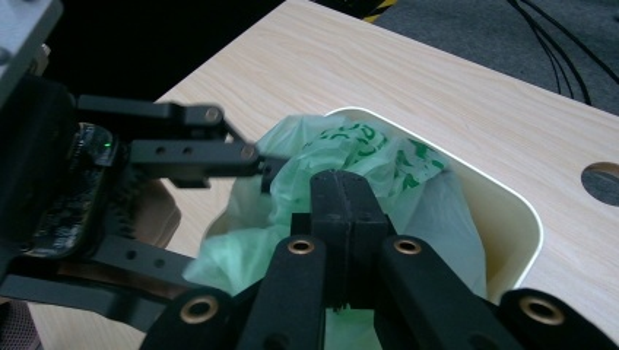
Give the 3D distance separating point (222, 129) and point (177, 174).
[A] 2.8 cm
[B] 5.3 cm
[C] 1.4 cm
[D] 0.7 cm
Answer: A
Say which is nearer to the lens: point (25, 110) or point (396, 314).
[A] point (25, 110)
[B] point (396, 314)
Answer: B
Let me know the depth of point (177, 174).
[A] 23.4 cm
[B] 13.6 cm
Answer: B
How far off is point (591, 260) from whoever took this picture?
[A] 12.8 cm
[B] 28.1 cm
[C] 5.8 cm
[D] 61.5 cm
Answer: B
Tell me: point (222, 129) or point (459, 31), which is nearer the camera?
[A] point (222, 129)
[B] point (459, 31)
Answer: A
Compute the norm of the vector from point (459, 31) to point (120, 161).
[A] 153.1 cm
[B] 90.5 cm
[C] 258.9 cm
Answer: A
